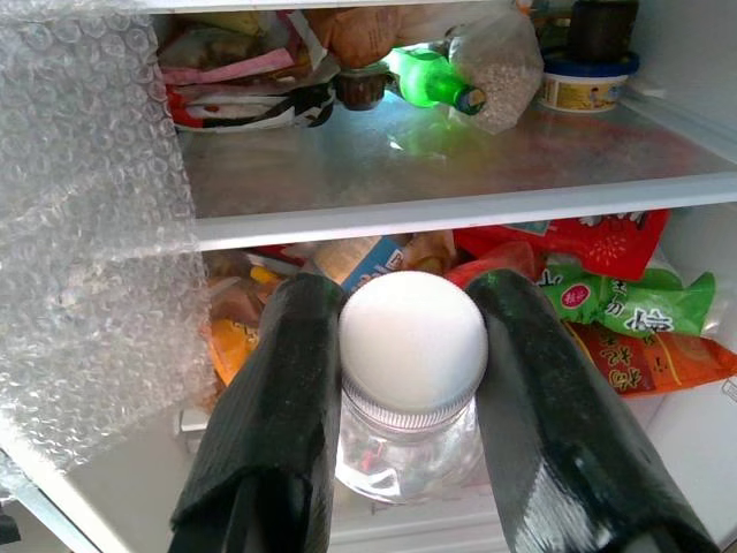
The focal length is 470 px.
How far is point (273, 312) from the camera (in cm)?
8.6
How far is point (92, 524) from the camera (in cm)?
32.3
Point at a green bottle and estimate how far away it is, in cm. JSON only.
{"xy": [426, 80], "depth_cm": 54.3}
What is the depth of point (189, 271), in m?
0.305
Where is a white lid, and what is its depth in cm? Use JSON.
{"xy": [412, 333], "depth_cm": 8.4}
